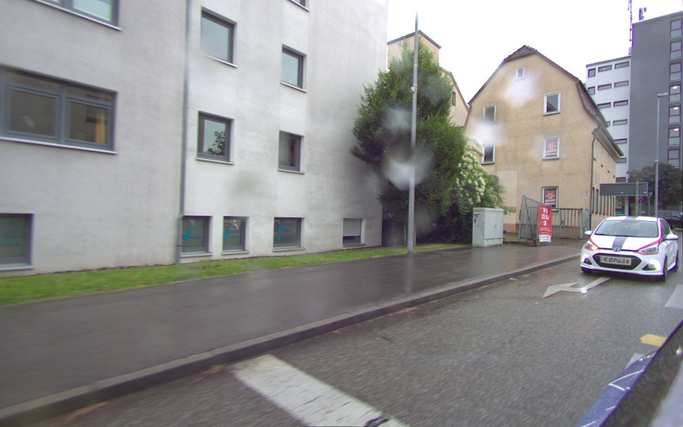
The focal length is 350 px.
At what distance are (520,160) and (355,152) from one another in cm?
1493

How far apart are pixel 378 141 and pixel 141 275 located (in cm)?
864

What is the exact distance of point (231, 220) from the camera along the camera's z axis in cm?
1117

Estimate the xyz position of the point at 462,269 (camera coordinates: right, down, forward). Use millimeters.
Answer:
(2961, 1375, 8341)

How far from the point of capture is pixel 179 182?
977 centimetres

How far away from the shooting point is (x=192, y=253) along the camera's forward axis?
33.2 ft

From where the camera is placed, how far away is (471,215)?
1554 centimetres

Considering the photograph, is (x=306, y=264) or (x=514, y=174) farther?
(x=514, y=174)

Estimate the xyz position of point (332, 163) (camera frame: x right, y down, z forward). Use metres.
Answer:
(-0.17, -1.78, 14.06)

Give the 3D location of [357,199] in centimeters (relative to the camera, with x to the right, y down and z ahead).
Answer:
(89, -41, 1525)

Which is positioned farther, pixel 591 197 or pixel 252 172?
pixel 591 197

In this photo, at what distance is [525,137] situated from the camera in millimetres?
23313

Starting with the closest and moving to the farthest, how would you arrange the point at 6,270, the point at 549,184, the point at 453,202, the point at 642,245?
the point at 6,270, the point at 642,245, the point at 453,202, the point at 549,184

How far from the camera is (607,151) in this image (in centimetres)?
2470

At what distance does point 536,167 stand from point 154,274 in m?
23.1

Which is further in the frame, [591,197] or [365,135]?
[591,197]

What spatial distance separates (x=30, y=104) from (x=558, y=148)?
25842 mm

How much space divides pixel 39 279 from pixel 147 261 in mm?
2592

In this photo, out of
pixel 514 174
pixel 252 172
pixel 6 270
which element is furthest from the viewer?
pixel 514 174

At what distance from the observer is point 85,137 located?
8.47 metres

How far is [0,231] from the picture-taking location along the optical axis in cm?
741

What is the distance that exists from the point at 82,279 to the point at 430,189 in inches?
422

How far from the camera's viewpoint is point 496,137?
80.8 feet
